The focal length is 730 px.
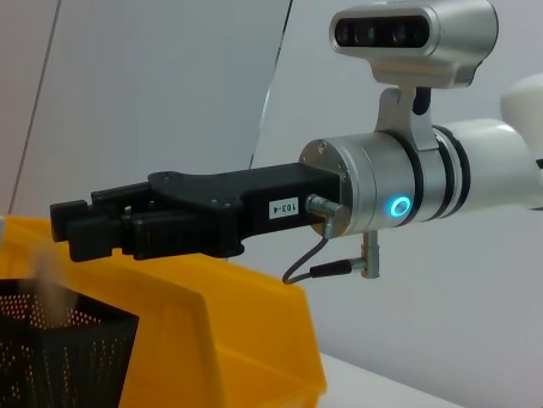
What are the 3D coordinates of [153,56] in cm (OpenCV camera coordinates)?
(-11.6, -14.5, 70.7)

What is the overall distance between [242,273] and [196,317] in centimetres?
14.1

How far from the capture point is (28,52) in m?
0.57

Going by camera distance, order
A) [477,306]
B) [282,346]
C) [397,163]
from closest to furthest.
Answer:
[397,163] < [282,346] < [477,306]

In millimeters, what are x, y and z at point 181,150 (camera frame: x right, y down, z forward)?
(-99, -59, 793)

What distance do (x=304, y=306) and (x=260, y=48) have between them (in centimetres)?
45.8

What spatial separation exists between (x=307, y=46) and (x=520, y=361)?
447 millimetres

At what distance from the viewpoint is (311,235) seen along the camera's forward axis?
3.013 ft

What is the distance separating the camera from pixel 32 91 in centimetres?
58.0

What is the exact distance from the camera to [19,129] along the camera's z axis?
57.8 cm

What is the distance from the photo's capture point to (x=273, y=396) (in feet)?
1.67

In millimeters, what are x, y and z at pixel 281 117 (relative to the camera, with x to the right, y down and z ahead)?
(13, -111, 936)

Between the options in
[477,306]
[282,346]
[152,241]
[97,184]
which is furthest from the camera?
[477,306]

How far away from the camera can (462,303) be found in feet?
2.80

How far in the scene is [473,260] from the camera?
851 mm

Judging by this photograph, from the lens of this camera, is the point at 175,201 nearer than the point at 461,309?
Yes

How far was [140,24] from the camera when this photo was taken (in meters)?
0.68

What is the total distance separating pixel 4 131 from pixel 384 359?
1.729 ft

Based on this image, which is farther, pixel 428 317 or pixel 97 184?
pixel 428 317

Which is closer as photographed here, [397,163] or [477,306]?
[397,163]

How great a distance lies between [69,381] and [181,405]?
10.0cm

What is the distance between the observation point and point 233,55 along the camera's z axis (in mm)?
842

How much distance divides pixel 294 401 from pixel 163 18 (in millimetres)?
406
